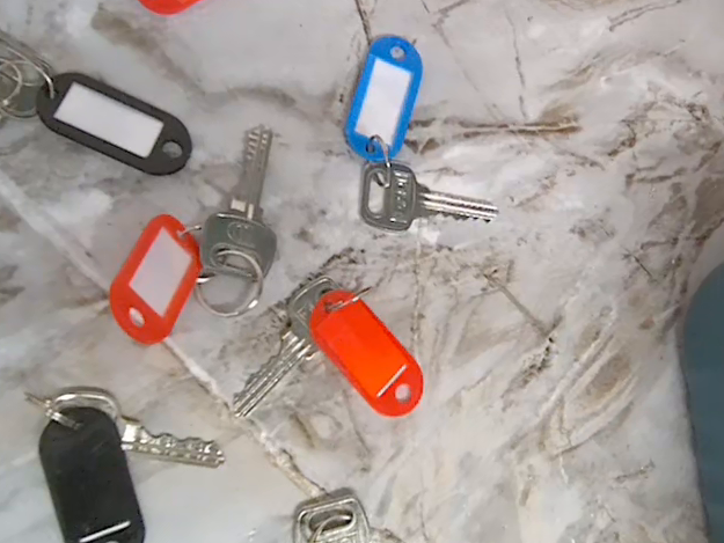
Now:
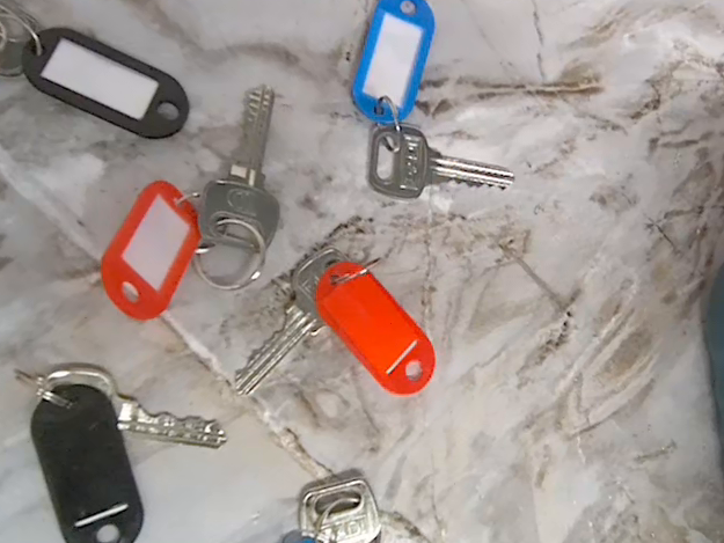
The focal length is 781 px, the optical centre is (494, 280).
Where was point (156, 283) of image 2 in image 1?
[161, 309]
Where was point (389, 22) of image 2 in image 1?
[380, 66]
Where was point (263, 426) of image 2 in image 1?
[260, 447]
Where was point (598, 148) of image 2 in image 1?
[577, 184]
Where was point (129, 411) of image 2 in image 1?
[132, 432]
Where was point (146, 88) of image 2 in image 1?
[152, 128]
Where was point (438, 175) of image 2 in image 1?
[426, 209]
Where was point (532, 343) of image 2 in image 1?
[516, 367]
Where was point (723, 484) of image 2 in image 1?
[700, 502]
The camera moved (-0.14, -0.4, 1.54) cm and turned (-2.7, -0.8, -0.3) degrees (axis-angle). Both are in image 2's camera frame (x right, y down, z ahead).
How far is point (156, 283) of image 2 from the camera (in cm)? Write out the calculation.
Same point in image 1: (161, 309)
Lens distortion: small
Corrected for the turn = (161, 309) rotated by (2.7, 0.8, 0.3) degrees = (174, 270)
Disparity in x = 174 - 156 = 18 px
Pixels from centre = 174 - 494 = -320 px
Depth = (focal length * move right - pixels from centre * move ahead) / disparity = (781 * (-0.14) - (-320) * 1.54) / 18 = (-109.34 - (-492.8)) / 18 = 383.46 / 18 = 21.3 cm
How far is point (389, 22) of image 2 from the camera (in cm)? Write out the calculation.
Same point in image 1: (380, 66)
Lens distortion: small, but non-square pixels can throw off triangulation
Depth ~ 27.4 cm
